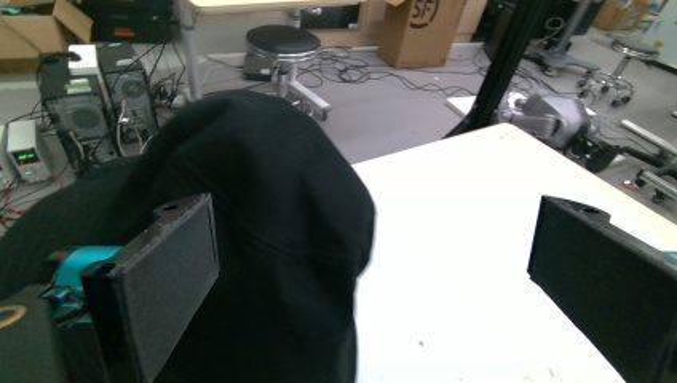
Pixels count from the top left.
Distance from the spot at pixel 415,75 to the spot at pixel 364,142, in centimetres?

111.4 centimetres

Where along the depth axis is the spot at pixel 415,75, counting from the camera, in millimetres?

2671 millimetres

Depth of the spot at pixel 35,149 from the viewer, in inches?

49.3 inches

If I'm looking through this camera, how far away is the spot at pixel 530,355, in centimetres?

39.1 centimetres

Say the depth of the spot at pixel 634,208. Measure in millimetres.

643 millimetres

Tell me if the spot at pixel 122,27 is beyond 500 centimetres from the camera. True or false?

false

